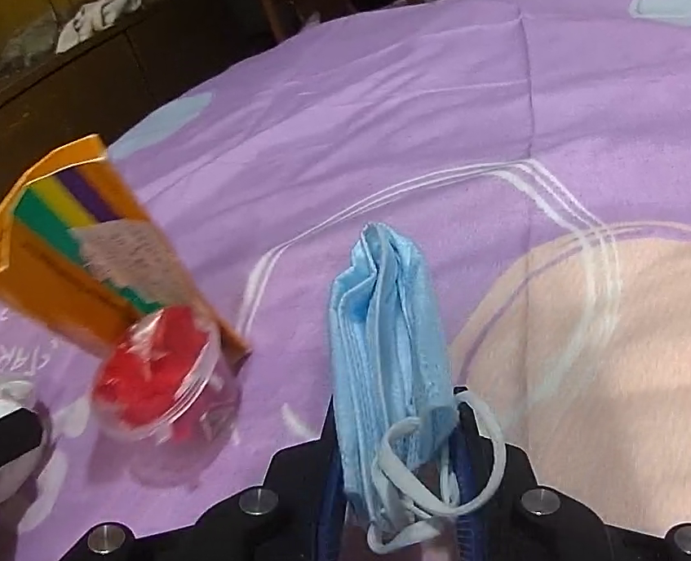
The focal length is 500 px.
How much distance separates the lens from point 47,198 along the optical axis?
13.5 centimetres

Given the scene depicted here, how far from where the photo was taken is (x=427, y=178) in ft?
0.749

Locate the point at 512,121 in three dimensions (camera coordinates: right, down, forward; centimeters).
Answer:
(8.9, -8.6, 25.0)

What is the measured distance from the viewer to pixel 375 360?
0.101 m

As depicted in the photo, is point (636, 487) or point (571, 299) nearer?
point (636, 487)

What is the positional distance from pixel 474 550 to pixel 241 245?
0.204 m

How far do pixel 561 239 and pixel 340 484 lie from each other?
129mm

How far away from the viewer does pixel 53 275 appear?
14.6cm

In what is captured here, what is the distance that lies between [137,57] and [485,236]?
0.896 meters

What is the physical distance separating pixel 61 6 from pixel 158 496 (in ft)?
4.678

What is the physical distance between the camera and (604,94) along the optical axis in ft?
0.786

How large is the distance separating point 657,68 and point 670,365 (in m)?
0.227

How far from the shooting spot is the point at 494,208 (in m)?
0.196

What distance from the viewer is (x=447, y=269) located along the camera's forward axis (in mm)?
184

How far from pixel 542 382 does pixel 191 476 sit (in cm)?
12.0

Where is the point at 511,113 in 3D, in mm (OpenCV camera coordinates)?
(91, -93, 258)

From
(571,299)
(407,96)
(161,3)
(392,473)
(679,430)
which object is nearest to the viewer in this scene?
(392,473)

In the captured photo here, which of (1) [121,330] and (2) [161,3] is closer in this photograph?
(1) [121,330]

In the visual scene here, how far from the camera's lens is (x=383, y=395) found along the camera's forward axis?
9.7cm

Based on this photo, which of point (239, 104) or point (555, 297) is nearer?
point (555, 297)

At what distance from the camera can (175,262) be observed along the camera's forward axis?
153 millimetres

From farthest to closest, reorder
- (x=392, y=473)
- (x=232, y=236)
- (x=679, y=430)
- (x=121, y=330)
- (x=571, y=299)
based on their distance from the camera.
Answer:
(x=232, y=236), (x=121, y=330), (x=571, y=299), (x=679, y=430), (x=392, y=473)

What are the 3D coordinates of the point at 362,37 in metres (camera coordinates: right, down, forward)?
(0.014, -0.276, 0.522)
